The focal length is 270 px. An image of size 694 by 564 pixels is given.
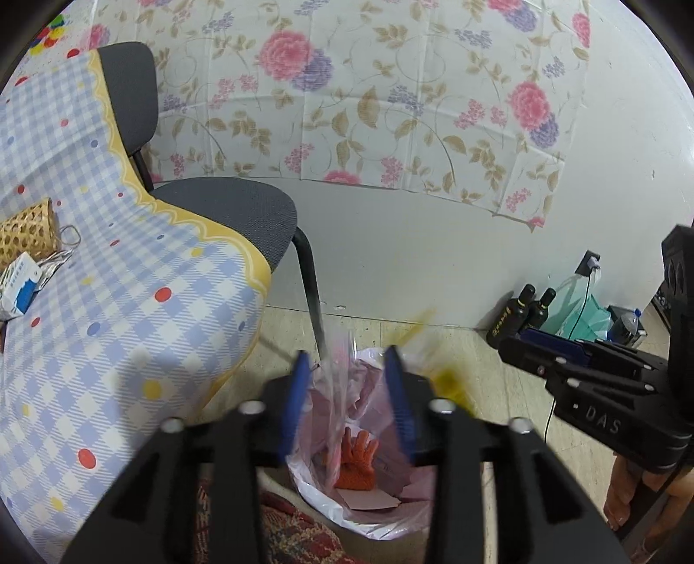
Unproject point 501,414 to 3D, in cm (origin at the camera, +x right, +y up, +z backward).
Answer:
(43.9, -34.3, -60.5)

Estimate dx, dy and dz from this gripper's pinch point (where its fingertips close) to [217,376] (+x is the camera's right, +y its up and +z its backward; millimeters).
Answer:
(-111, -37, -74)

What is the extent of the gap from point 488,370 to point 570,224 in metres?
0.50

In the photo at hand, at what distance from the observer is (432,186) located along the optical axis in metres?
0.52

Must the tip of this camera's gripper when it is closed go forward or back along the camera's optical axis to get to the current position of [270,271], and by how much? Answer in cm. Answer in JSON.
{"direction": "forward", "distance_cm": 11.8}

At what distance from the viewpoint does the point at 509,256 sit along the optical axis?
614mm

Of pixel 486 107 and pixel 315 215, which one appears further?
pixel 315 215

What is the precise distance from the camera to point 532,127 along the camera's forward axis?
1.257ft

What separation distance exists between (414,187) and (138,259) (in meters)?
0.51

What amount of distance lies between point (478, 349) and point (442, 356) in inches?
5.54

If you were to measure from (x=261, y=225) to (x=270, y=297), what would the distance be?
545mm

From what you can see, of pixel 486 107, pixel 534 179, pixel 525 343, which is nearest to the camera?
pixel 525 343

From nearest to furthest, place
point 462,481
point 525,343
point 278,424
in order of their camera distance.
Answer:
point 462,481 → point 278,424 → point 525,343

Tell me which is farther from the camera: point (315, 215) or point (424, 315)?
point (424, 315)

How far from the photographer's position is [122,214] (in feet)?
0.96

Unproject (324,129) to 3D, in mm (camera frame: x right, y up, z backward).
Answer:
(-42, 322, -455)

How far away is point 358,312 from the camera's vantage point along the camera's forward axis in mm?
800

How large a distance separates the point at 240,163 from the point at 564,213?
809 millimetres

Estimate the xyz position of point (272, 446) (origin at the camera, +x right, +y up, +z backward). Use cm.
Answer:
(-2.0, -4.3, -6.3)

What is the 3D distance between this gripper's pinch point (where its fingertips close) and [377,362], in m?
0.27

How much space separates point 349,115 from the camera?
43.3cm

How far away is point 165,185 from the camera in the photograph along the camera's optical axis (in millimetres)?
363

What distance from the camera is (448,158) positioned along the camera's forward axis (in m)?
0.47

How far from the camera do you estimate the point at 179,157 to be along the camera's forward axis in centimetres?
49.0

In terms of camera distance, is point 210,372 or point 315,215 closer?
point 210,372

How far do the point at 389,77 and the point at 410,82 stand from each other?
41 millimetres

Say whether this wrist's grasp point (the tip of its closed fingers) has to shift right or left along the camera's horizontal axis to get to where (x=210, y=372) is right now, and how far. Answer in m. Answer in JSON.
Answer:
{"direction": "left", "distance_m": 0.112}
